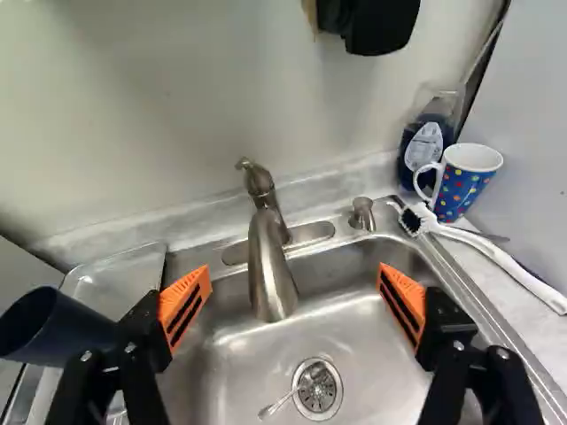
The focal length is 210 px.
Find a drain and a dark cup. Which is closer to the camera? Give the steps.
Drain: pixel (317, 402), depth ≈ 45.5 cm
Dark cup: pixel (75, 328), depth ≈ 26.6 cm
Compare the depths: 26.6 < 45.5
Closer to the camera: dark cup
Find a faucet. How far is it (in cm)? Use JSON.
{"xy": [272, 288], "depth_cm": 20.7}
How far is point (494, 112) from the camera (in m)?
0.36
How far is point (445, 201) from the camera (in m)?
0.42
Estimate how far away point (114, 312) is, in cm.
42.5
